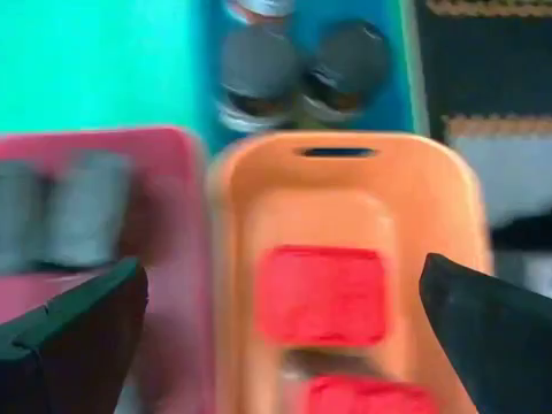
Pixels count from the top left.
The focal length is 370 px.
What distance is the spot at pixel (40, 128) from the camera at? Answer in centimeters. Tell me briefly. The estimated depth of the spot at pixel (40, 128) from the camera is 24.6 cm.
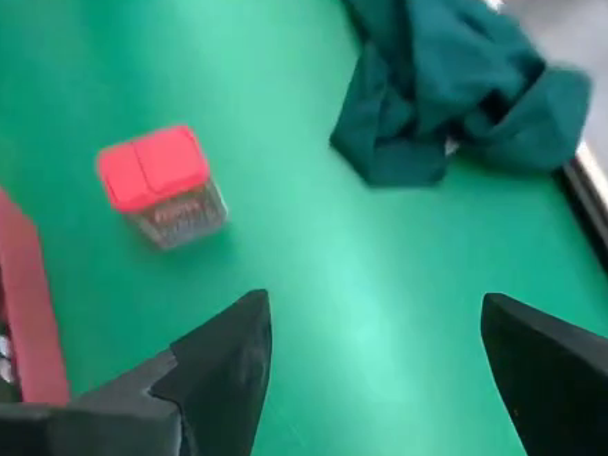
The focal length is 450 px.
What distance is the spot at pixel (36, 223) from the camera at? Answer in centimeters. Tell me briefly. The estimated depth of the spot at pixel (36, 223) from the camera is 38.2 cm.
